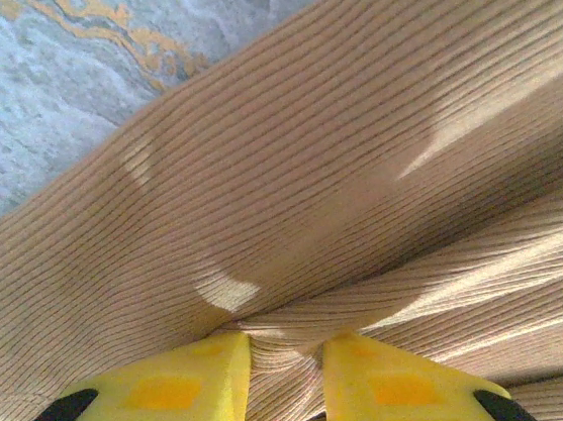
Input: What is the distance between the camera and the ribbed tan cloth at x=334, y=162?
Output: I'd say 0.066 m.
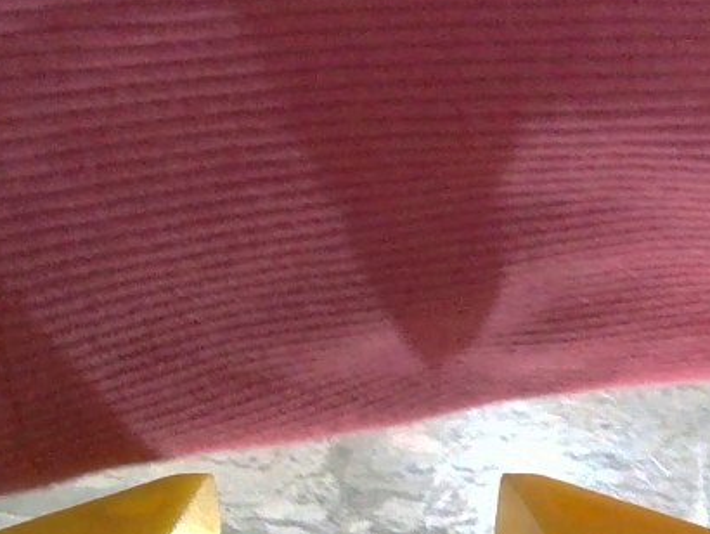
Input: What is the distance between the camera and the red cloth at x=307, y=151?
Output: I'd say 0.069 m.
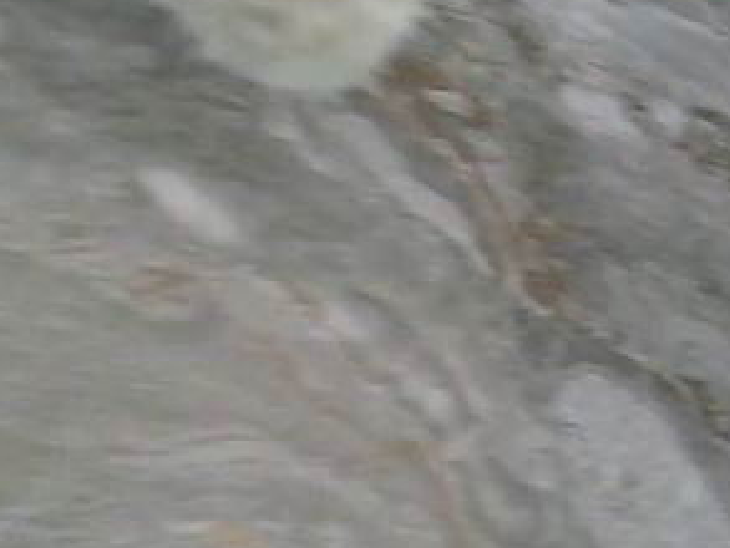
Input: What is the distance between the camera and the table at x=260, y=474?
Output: I'd say 0.273 m.
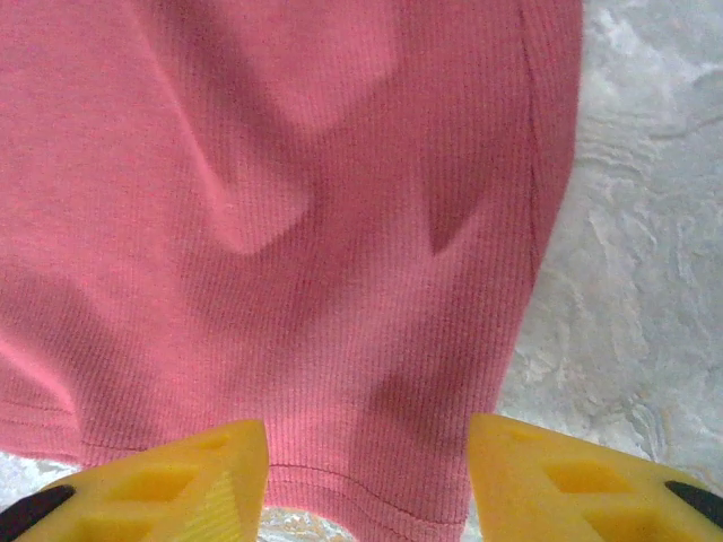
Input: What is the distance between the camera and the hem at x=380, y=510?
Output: I'd say 0.123 m.
